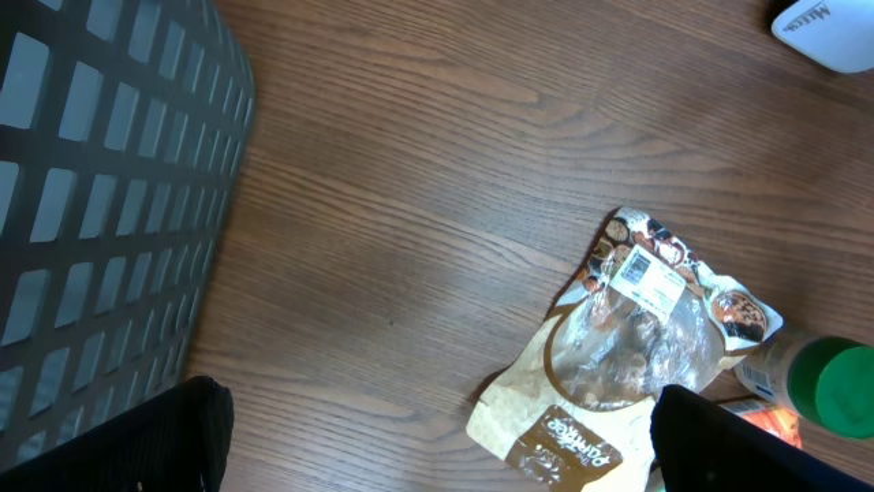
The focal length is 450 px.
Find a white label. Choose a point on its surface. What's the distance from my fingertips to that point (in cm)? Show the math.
Where the fingertips would meet: at (434, 404), depth ≈ 9.5 cm
White label: at (647, 282), depth ≈ 34.6 cm
Ahead = object depth - fingertip depth = 34.6 - 9.5 = 25.1 cm
Right of the fingertips ≈ 16.4 cm
Down from the fingertips ≈ -0.7 cm
Total distance = sqrt(ahead^2 + right^2 + down^2) = sqrt(25.1^2 + 16.4^2 + (-0.7)^2) = 30.0 cm
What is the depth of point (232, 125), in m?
0.307
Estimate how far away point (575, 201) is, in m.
0.372
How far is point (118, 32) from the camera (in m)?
0.163
